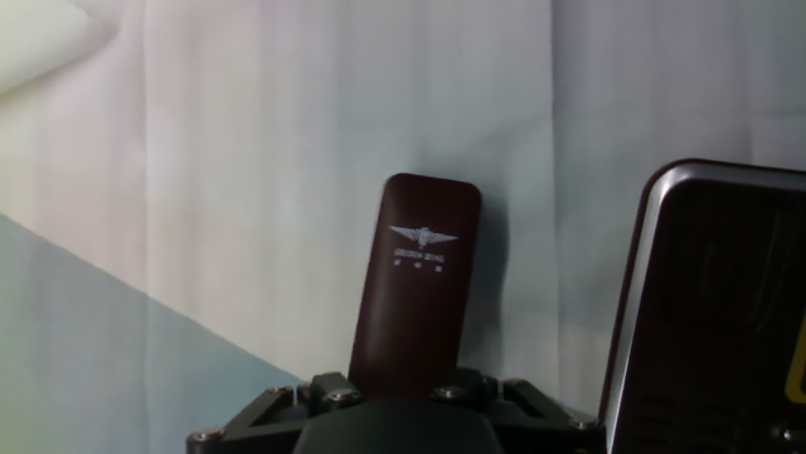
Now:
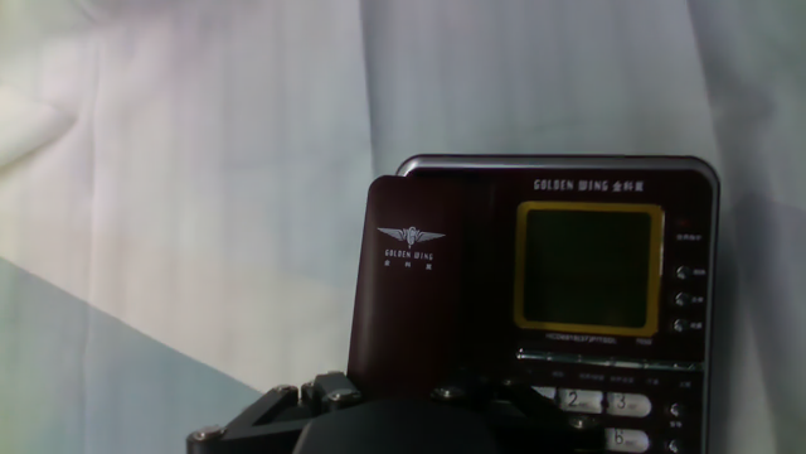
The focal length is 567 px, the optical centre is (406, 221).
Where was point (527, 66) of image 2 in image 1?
[770, 33]
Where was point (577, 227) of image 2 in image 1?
out of view
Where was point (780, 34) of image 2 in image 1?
out of view
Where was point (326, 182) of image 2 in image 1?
[483, 164]
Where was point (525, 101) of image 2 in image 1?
[765, 82]
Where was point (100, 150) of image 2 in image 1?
[154, 81]
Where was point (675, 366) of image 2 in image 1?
out of view
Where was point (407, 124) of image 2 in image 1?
[600, 94]
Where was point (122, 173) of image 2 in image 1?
[189, 118]
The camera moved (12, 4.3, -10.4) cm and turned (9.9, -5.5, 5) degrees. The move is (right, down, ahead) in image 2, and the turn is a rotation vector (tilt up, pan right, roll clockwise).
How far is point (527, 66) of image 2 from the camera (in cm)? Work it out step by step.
Same point in image 1: (770, 33)
Lens distortion: small
Without the rotation = (770, 33) rotated by (-9.9, 5.5, -5) degrees = (818, 95)
Disparity in x = 818 − 527 = 291 px
Pixels from centre = 818 − 406 = 412 px
Depth = (focal length × move right − pixels from centre × move ahead) ÷ disparity = (567 × 12 − 412 × (-10.4)) ÷ 291 = (6804 − (-4284.8)) ÷ 291 = 11088.8 ÷ 291 = 38.1 cm
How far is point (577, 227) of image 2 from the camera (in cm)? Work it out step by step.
Same point in image 1: out of view, so can't triangulate
Depth by eye ≈ 29.4 cm
